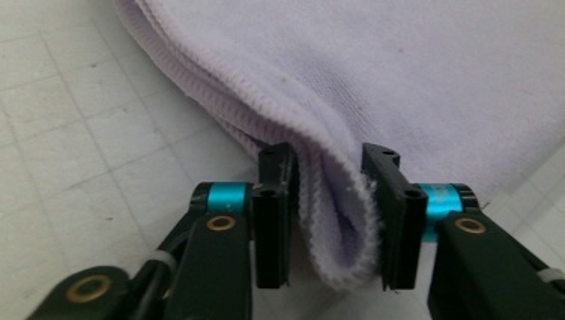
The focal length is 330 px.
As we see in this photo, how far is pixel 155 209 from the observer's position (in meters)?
0.103

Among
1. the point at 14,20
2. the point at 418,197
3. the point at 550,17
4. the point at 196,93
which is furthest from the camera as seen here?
the point at 550,17

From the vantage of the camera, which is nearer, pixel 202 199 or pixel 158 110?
pixel 202 199

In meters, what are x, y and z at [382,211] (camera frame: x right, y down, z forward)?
(0.025, 0.013, 0.080)

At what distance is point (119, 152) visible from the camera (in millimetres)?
111

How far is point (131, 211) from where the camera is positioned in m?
0.102

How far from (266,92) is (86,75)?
7.7 cm

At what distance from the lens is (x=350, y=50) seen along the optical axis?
14.4 centimetres

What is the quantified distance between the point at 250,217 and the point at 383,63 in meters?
0.106

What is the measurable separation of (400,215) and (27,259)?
98mm

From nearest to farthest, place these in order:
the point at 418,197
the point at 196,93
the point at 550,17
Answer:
the point at 418,197, the point at 196,93, the point at 550,17

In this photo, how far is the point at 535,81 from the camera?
6.68 inches

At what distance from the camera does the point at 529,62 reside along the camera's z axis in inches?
7.02

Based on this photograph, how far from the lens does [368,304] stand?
9.8 cm

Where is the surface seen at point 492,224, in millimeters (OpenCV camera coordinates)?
(45, 14, 68)

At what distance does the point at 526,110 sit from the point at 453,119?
0.174 ft

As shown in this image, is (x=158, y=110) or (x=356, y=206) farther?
(x=158, y=110)

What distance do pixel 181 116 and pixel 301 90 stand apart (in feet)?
0.153

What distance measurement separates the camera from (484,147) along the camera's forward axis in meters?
0.127

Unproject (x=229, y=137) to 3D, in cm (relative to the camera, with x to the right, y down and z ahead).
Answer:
(-1.8, -0.8, 11.2)

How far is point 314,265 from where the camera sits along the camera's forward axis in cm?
8.5

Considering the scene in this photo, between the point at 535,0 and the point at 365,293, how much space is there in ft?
0.796

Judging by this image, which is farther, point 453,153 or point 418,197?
point 453,153
